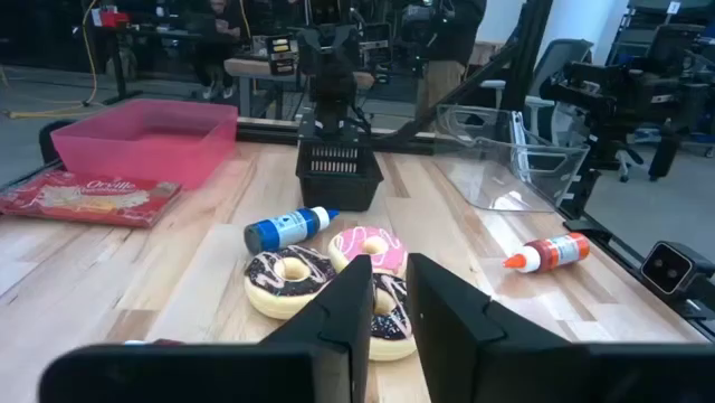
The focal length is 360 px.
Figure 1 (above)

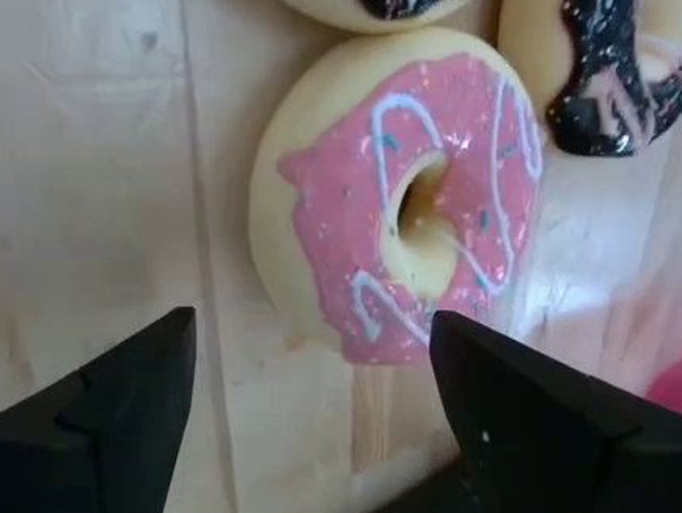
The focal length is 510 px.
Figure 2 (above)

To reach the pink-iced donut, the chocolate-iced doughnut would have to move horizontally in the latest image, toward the left.
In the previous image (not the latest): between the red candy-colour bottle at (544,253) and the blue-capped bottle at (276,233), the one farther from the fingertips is the red candy-colour bottle.
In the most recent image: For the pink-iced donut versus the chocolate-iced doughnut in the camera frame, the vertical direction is down.
